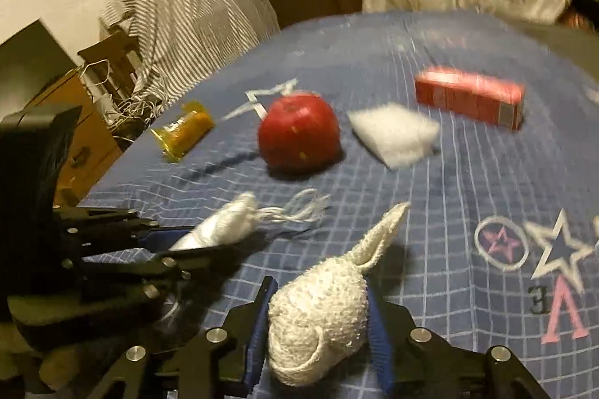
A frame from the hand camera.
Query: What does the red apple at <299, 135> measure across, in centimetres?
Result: 7.1 centimetres
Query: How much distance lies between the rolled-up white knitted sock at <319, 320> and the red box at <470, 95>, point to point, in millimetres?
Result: 277 millimetres
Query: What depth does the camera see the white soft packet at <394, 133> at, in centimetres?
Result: 21.1 centimetres
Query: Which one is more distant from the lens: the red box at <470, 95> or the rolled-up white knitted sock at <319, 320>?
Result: the red box
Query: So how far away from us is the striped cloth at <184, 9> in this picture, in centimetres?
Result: 100.7 centimetres
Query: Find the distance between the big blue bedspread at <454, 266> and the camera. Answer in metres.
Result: 0.144 metres
